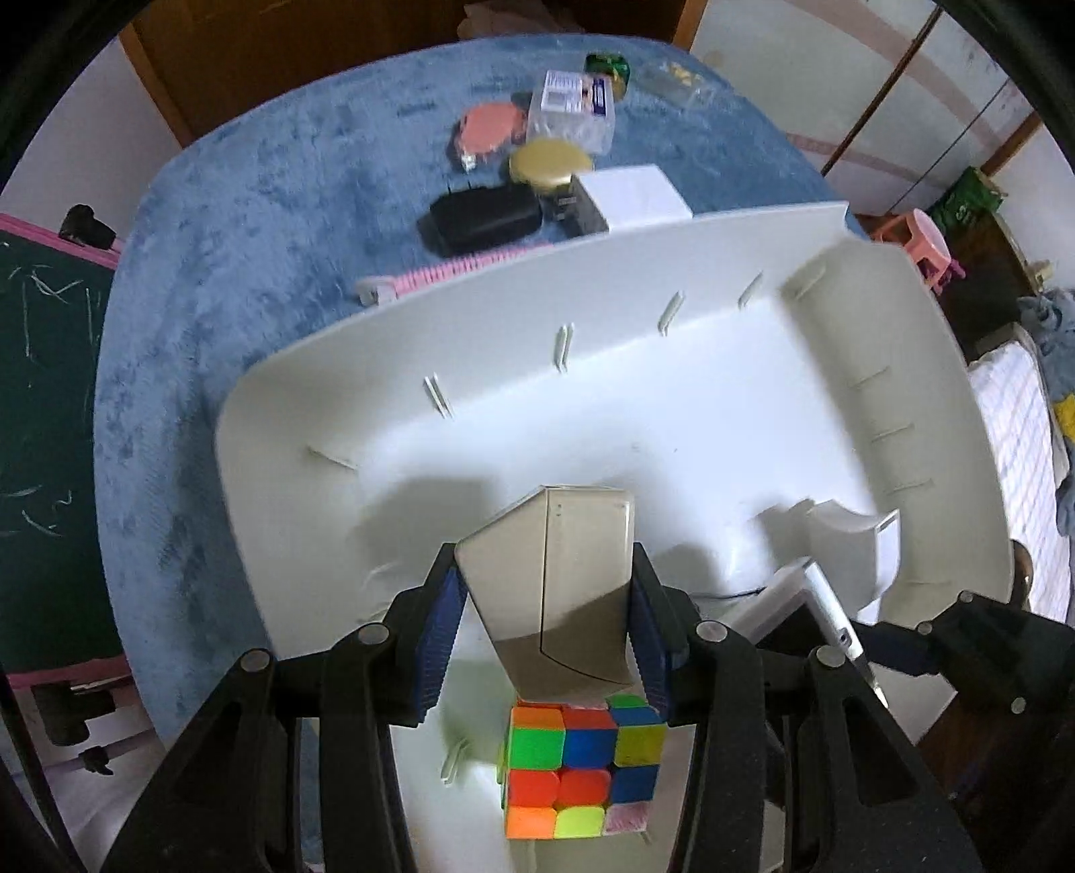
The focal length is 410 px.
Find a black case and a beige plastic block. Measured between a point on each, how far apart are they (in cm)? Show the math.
Black case: at (481, 219), depth ≈ 19.0 cm
Beige plastic block: at (557, 577), depth ≈ 9.0 cm
Difference across the image ≈ 15.2 cm
Depth difference = 19.0 - 9.0 = 10.0 cm
Distance = √(difference across the image² + depth difference²) = √(15.2² + 10.0²) = 18.2 cm
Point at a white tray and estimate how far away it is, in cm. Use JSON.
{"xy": [605, 375], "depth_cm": 19.5}
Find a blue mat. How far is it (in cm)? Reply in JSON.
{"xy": [268, 201], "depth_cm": 21.0}
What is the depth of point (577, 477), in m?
0.184
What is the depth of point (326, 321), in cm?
19.3
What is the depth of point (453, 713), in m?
0.156
